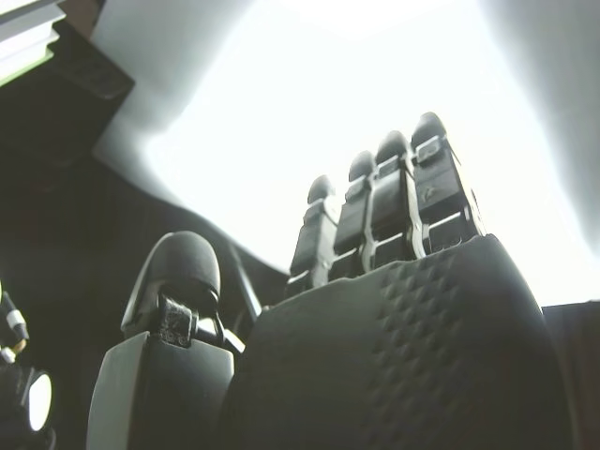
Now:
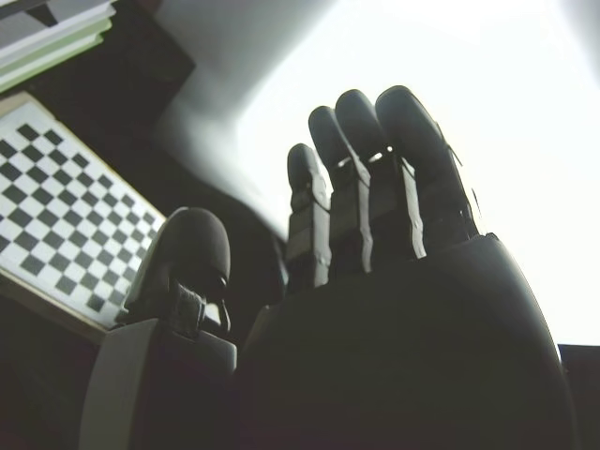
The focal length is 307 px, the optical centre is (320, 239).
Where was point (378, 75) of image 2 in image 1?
[309, 84]
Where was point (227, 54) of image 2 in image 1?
[166, 70]
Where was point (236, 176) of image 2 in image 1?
[186, 187]
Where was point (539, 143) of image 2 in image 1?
[450, 135]
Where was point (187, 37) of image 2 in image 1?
[124, 56]
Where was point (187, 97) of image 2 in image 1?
[129, 113]
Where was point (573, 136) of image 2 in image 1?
[476, 127]
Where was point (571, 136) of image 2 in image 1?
[474, 127]
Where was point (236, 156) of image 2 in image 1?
[184, 167]
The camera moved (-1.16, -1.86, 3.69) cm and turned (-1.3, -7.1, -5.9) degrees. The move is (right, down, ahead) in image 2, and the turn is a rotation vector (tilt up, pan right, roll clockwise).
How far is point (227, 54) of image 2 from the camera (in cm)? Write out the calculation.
Match in image 1: (166, 70)
Lens distortion: small
With the camera's turn undone = (166, 70) rotated by (1.3, 7.1, 5.9) degrees = (227, 57)
Parallax in y = 57 - 54 = 3 px, too small to triangulate
Depth by eye ≈ 44.4 cm
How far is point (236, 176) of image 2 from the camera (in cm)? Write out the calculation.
Match in image 1: (186, 187)
Lens distortion: small
With the camera's turn undone = (186, 187) rotated by (1.3, 7.1, 5.9) degrees = (235, 171)
Parallax in y = 171 - 176 = -5 px, too small to triangulate
Depth by eye ≈ 64.5 cm
